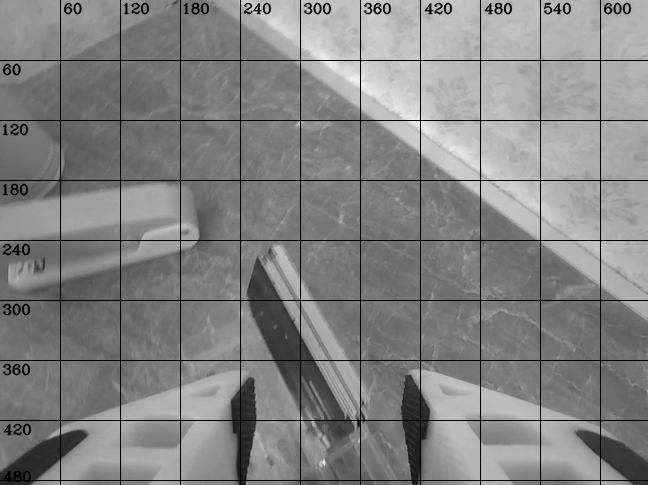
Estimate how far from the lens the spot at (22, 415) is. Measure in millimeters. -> 272
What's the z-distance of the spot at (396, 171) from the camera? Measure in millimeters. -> 367
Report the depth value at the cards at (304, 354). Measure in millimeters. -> 178
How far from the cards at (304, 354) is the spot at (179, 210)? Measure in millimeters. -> 177
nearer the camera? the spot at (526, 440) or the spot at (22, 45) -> spot at (526, 440)
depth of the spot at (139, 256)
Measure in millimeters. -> 320
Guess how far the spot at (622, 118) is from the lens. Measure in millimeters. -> 256
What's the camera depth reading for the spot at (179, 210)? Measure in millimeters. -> 302
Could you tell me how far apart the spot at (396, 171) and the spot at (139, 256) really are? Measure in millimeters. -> 235
